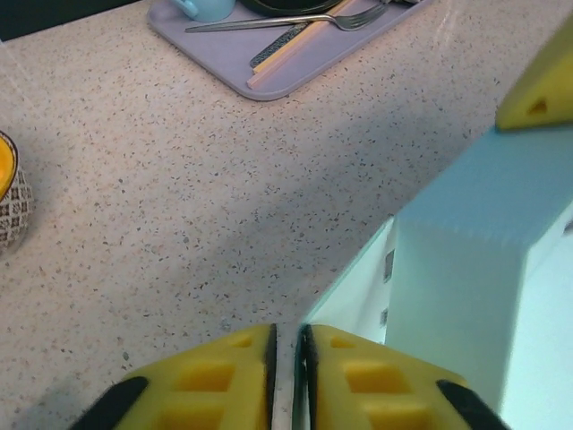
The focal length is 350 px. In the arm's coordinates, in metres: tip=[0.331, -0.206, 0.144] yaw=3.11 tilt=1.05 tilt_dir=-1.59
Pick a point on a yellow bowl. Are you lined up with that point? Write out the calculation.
Yellow bowl: pixel (9, 154)
Going straight down, the gripper lands at: (293, 396)
Error right in the image ≈ -0.186 m
Error up in the image ≈ 0.132 m
Image right, in the arm's axes = (cos(yaw), sin(yaw)) = (cos(3.11), sin(3.11)) = (-1.000, 0.032)
Image up, in the arm's axes = (-sin(yaw), cos(yaw)) = (-0.032, -1.000)
Move = error right × image right + error up × image up = -0.186 × (-1.000, 0.032) + 0.132 × (-0.032, -1.000) = (0.182, -0.138) m
New position = tip + move = (0.331, -0.206) + (0.182, -0.138) = (0.513, -0.344) m
Length of the move = √(0.182² + (-0.138)²) = 0.228 m
Lined up (within 0.02 m)? 0.228 ≥ 0.02, so no
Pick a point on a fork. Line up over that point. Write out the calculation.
Fork: pixel (351, 22)
Going straight down, the gripper lands at: (293, 396)
Error right in the image ≈ 0.062 m
Error up in the image ≈ 0.369 m
Image right, in the arm's axes = (cos(yaw), sin(yaw)) = (cos(3.11), sin(3.11)) = (-1.000, 0.032)
Image up, in the arm's axes = (-sin(yaw), cos(yaw)) = (-0.032, -1.000)
Move = error right × image right + error up × image up = 0.062 × (-1.000, 0.032) + 0.369 × (-0.032, -1.000) = (-0.074, -0.367) m
New position = tip + move = (0.331, -0.206) + (-0.074, -0.367) = (0.257, -0.573) m
Length of the move = √((-0.074)² + (-0.367)²) = 0.374 m
Lined up before the move (within 0.02 m)? 0.374 ≥ 0.02, so no
